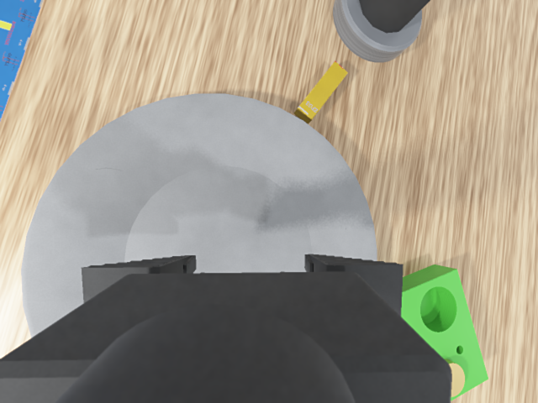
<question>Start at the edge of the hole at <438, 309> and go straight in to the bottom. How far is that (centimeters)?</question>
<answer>1.6</answer>
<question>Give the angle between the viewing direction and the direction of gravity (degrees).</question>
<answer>13</answer>
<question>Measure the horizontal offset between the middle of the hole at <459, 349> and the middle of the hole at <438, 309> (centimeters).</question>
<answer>4.3</answer>
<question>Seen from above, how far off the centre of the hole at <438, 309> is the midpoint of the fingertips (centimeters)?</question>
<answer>18.2</answer>
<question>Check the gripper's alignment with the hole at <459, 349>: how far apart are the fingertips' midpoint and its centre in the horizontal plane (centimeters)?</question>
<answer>21.4</answer>
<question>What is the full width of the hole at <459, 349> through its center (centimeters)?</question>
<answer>0.8</answer>
